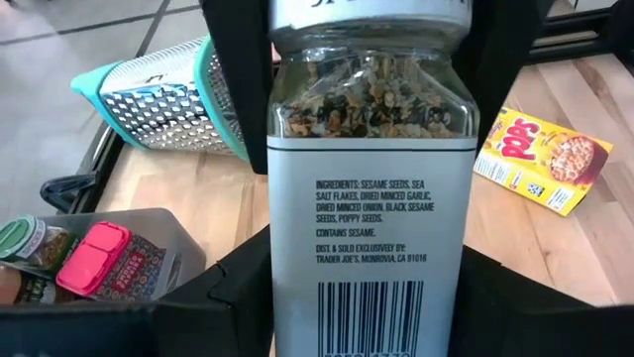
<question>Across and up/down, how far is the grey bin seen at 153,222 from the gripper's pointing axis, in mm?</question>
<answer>178 millimetres left / 93 millimetres down</answer>
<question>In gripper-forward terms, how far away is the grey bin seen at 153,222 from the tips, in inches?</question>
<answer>7.5 inches</answer>
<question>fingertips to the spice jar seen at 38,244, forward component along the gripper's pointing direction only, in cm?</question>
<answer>15.9 centimetres</answer>
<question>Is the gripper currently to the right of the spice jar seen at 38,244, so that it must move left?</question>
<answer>Yes</answer>
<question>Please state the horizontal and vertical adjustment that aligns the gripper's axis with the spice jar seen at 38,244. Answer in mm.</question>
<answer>271 millimetres left / 100 millimetres down</answer>
